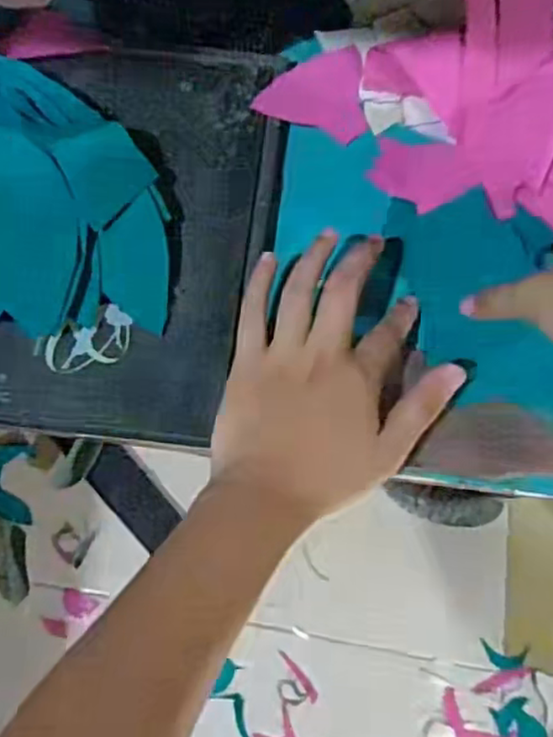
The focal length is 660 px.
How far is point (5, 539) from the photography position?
0.89 meters

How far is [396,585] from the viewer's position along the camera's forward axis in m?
0.91

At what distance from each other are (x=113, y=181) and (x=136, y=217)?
0.02m

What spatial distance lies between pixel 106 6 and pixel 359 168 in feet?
0.67

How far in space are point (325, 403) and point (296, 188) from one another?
14.1cm

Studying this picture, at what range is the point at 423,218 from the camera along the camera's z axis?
385 millimetres

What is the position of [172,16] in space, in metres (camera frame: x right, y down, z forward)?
(-0.068, -0.230, 0.421)

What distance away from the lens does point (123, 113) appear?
371 millimetres

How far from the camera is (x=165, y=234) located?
34.7cm

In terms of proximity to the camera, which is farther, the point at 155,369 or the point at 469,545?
the point at 469,545

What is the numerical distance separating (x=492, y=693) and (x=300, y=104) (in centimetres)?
79.1

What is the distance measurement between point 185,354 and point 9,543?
68.3cm

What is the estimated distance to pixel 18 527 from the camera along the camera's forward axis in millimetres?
895

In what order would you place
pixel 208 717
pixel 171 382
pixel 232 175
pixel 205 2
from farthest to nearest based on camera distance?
pixel 208 717, pixel 205 2, pixel 232 175, pixel 171 382

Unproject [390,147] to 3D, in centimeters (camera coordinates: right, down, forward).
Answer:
(6.8, -13.3, 39.9)

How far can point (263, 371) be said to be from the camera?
1.036 feet

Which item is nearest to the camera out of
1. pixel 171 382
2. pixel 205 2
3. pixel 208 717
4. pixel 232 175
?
pixel 171 382

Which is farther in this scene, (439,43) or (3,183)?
(439,43)

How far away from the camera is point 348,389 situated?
0.31 meters

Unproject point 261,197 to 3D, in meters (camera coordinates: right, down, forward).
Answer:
(-0.009, -0.098, 0.375)

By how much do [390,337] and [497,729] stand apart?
2.410ft

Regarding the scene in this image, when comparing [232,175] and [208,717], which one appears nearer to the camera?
[232,175]

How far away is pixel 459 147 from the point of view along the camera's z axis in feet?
1.31
